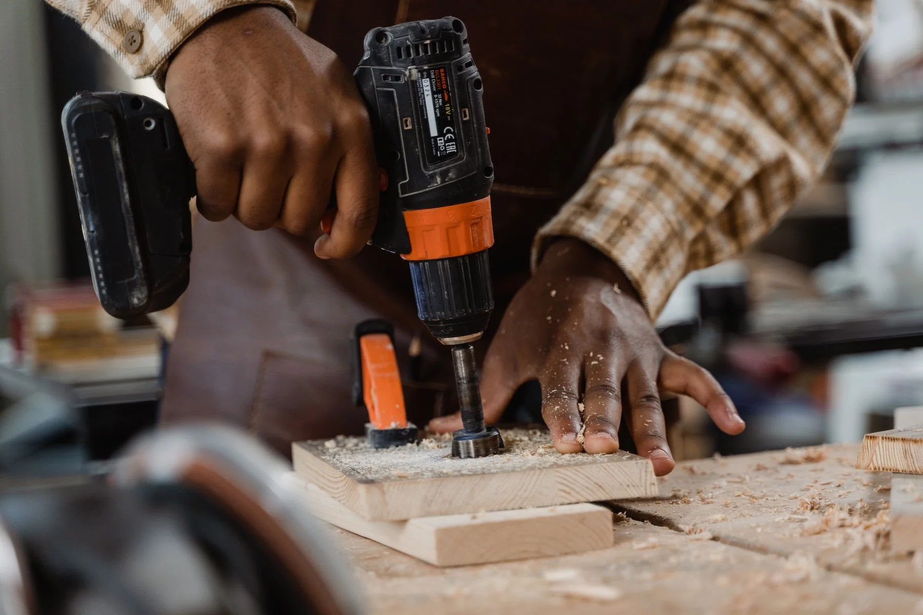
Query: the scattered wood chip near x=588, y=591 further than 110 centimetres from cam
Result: no
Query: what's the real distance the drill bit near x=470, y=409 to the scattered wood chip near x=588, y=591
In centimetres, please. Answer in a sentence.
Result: The real-world distance between the drill bit near x=470, y=409 and the scattered wood chip near x=588, y=591 is approximately 17 centimetres.
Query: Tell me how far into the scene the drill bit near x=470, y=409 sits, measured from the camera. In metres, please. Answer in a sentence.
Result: The drill bit near x=470, y=409 has a depth from the camera of 0.68 metres.
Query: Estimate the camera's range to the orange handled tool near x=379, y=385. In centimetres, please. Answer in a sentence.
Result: Measured from the camera, the orange handled tool near x=379, y=385 is 74 centimetres away.
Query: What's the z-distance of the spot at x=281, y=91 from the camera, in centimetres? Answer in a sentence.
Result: The z-distance from the camera to the spot at x=281, y=91 is 63 centimetres.
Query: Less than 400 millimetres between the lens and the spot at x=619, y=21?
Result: no
